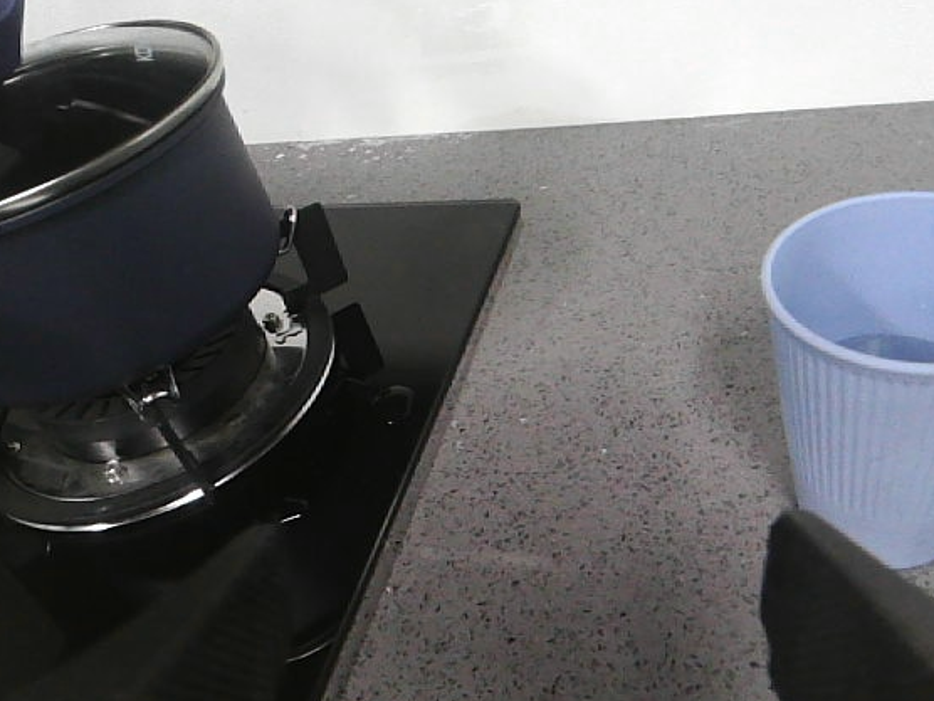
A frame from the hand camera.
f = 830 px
> Distance between end-effector fingertips and the light blue ribbed cup at (916, 303)? Measure in centimeters. Just the number.
21.2
